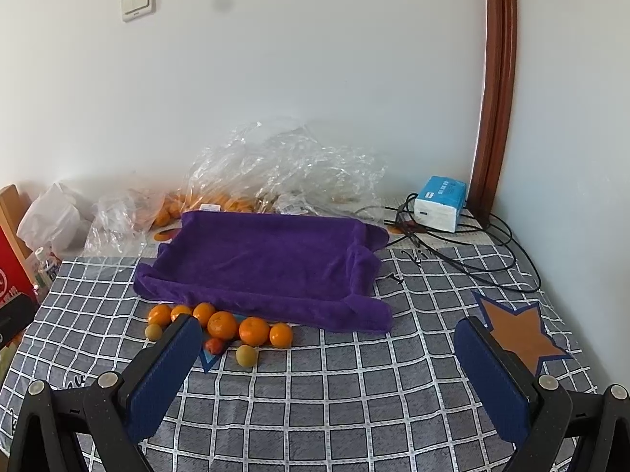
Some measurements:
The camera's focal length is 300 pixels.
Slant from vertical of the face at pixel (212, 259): 87°
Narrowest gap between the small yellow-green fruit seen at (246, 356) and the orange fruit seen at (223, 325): 1.1 in
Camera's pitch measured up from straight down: 54°
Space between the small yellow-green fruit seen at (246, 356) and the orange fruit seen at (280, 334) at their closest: 0.9 in
